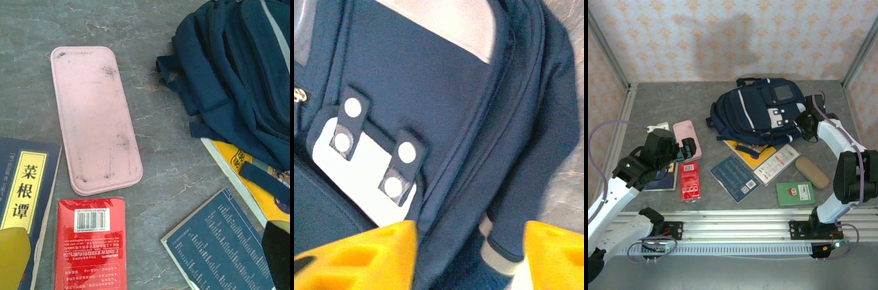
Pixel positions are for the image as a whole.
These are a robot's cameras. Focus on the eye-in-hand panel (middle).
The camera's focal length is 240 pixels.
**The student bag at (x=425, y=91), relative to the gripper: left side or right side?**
Left, no doubt.

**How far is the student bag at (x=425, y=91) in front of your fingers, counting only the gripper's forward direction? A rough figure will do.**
0.09 m.

